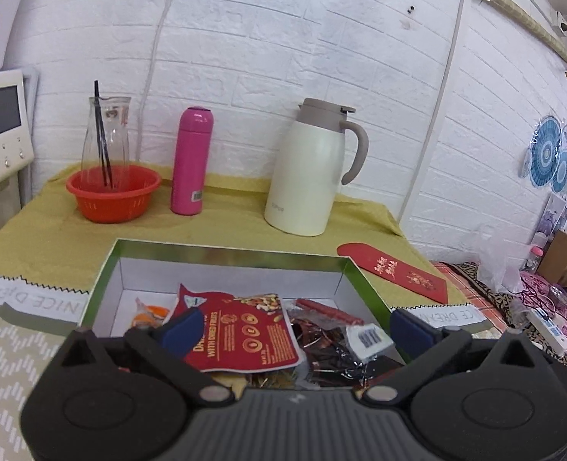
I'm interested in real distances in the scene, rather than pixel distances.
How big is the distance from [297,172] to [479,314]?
433 millimetres

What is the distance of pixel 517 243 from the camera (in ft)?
3.111

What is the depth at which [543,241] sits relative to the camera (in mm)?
998

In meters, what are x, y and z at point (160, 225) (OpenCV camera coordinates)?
(-0.215, -0.010, 0.467)

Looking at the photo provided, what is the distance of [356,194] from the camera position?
2.258 feet

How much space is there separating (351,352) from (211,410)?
0.197 meters

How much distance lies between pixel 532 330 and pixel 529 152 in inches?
25.70

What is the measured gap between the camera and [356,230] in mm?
645

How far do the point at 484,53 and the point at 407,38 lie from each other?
294 mm

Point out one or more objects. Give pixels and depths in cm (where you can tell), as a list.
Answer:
- red stick pack [324, 312]: 26.6 cm
- green snack box [362, 281]: 32.1 cm
- cream thermos jug [314, 169]: 51.4 cm
- glass carafe [116, 146]
- pink bottle [190, 161]: 48.8 cm
- red envelope [394, 272]: 49.3 cm

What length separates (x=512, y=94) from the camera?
0.627 meters

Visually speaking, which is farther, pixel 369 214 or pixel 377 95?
pixel 369 214

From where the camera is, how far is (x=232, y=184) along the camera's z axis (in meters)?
0.606

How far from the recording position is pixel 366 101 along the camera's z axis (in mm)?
587

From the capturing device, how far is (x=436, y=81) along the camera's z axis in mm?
586

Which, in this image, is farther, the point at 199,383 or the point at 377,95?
the point at 377,95

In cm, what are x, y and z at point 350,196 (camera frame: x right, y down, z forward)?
(16.4, -8.4, 68.8)

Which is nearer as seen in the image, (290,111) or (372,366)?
(372,366)
